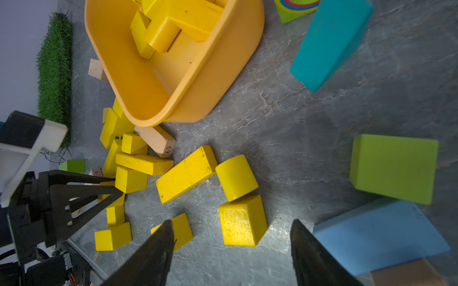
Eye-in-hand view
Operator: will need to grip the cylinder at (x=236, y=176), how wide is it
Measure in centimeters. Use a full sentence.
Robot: To fit around the cylinder at (x=236, y=176), the fingers should spread 2.9 cm.
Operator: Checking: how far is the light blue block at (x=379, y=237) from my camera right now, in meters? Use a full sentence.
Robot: Seen from the camera, the light blue block at (x=379, y=237) lies at a depth of 0.097 m.
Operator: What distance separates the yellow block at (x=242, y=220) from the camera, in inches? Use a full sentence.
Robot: Measured from the camera, the yellow block at (x=242, y=220) is 5.0 in away.
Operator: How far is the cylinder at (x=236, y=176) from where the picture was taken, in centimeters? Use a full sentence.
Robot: The distance between the lens and the cylinder at (x=236, y=176) is 13.6 cm.
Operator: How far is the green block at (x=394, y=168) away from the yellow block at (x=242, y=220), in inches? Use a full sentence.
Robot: The distance of the green block at (x=394, y=168) from the yellow block at (x=242, y=220) is about 3.9 in.
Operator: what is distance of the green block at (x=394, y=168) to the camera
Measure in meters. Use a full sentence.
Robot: From the lens, the green block at (x=394, y=168) is about 0.085 m away.
